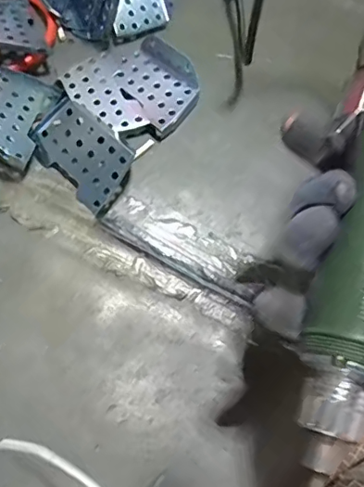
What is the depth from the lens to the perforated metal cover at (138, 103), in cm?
36.6
